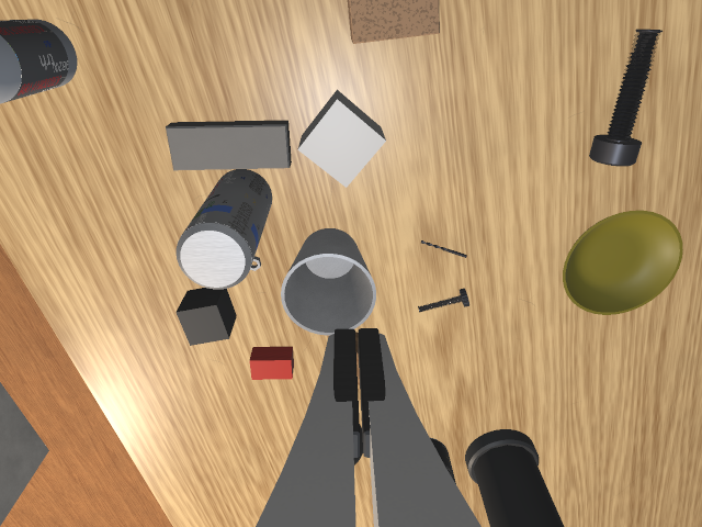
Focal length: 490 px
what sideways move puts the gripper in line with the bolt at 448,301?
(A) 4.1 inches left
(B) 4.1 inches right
(B) 4.1 inches right
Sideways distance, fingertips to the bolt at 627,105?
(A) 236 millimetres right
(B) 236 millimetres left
(A) 236 millimetres right
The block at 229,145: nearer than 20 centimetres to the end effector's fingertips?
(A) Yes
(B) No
(B) No
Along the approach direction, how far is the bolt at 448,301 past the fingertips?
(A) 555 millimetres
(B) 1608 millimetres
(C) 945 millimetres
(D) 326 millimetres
(D) 326 millimetres
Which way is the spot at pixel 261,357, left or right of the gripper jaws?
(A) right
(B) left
(B) left
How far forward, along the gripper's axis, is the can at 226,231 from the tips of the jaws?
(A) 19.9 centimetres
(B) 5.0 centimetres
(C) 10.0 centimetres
(A) 19.9 centimetres
